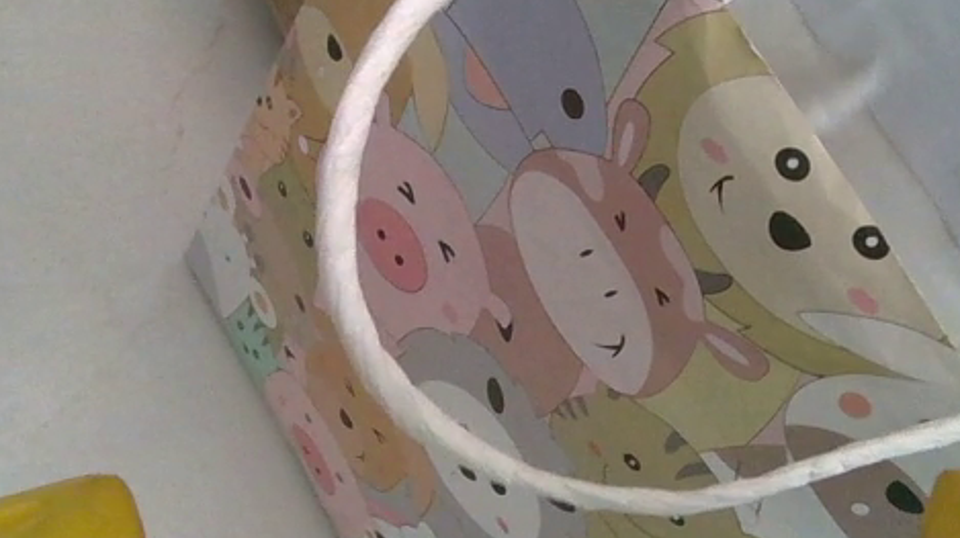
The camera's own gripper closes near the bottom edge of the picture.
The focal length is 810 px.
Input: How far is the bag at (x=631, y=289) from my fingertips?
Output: 7.1 cm
